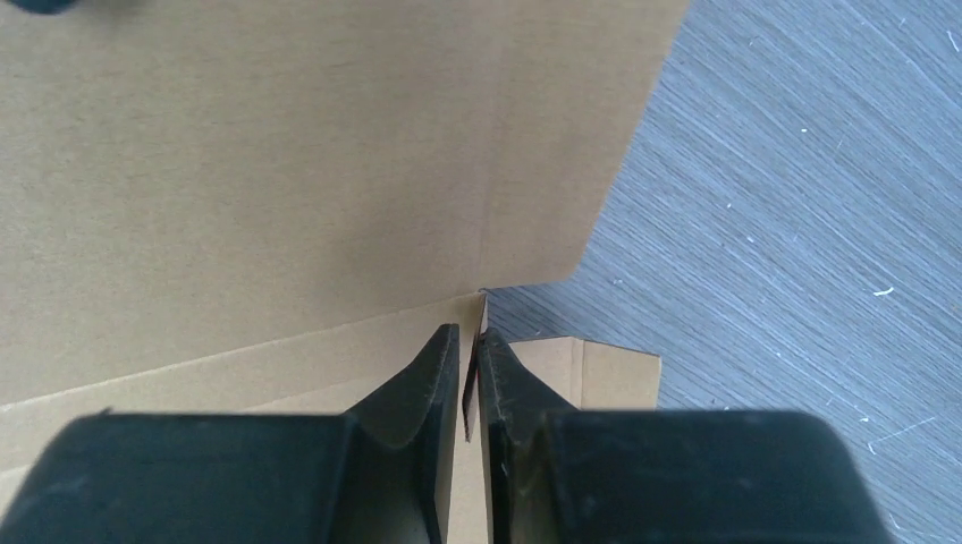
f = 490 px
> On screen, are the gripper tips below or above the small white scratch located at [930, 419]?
Above.
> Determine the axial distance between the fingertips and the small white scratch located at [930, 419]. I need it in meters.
0.034 m.
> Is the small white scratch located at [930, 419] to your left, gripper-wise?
No.
